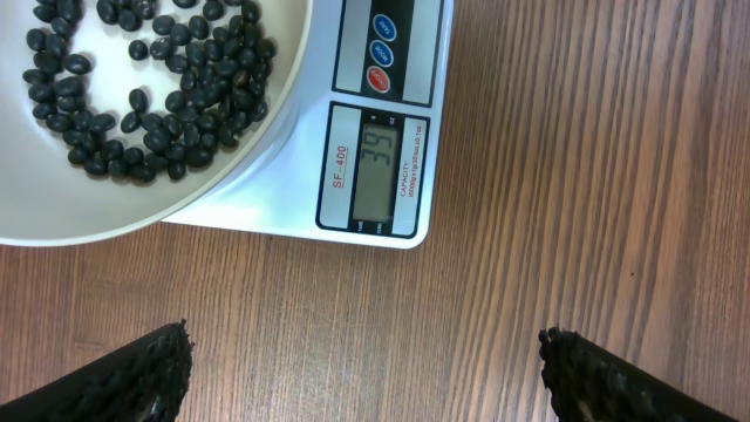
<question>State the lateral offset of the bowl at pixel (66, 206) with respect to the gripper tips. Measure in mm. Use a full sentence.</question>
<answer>To line the gripper up with the bowl at pixel (66, 206), it needs to move 123 mm to the left.</answer>
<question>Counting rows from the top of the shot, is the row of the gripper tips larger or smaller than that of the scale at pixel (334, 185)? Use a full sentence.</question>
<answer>The row number is larger for the gripper tips.</answer>
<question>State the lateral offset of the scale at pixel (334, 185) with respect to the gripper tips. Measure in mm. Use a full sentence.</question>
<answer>To line the gripper up with the scale at pixel (334, 185), it needs to move 21 mm to the left.</answer>
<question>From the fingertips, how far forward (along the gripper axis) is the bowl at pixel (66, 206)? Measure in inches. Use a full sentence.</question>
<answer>Depth-wise, along the approach, the bowl at pixel (66, 206) lies in front of the fingers by 2.6 in.</answer>
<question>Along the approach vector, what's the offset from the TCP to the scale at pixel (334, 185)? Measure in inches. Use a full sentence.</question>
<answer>For the fingertips to be even with the scale at pixel (334, 185), the arm must advance 4.6 in.</answer>
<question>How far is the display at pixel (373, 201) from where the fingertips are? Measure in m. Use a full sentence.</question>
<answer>The display at pixel (373, 201) lies roughly 0.117 m from the fingertips.</answer>
